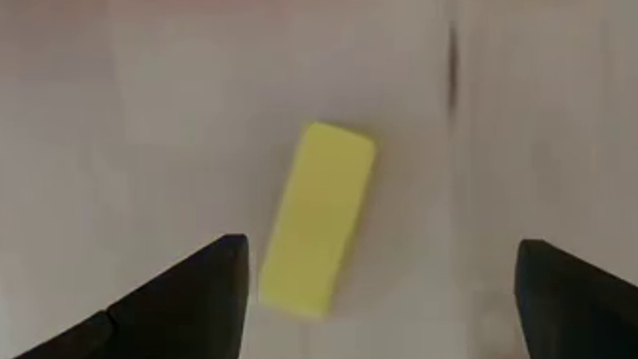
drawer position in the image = no drawer visible
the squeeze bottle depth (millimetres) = no squeeze bottle in view
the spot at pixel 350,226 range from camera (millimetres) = 177
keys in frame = no
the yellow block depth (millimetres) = 178
